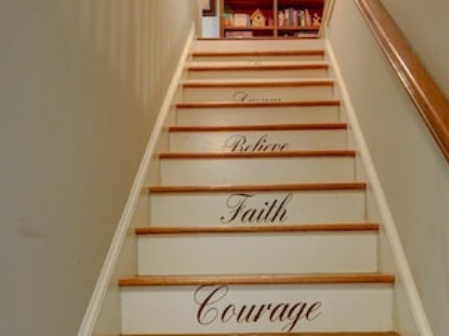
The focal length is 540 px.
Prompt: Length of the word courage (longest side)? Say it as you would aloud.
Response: forty-two centimetres

